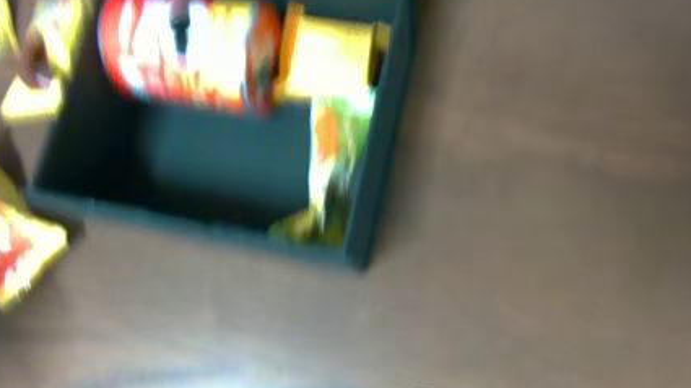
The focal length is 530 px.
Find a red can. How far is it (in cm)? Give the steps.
Position in the image: (187, 43)
Opposite edges: (98, 36), (275, 59)
Apparent size = sqrt((275 - 98)^2 + (59 - 36)^2) = 178 px
Actual size ≈ 11.1 cm
Depth = focal length * actual size / apparent size = 530 * 11.1 / 178 = 33.1 cm
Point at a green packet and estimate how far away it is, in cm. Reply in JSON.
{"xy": [342, 114], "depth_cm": 35.6}
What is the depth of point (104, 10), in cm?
33.4
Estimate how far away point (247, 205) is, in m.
0.38
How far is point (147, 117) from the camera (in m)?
0.39
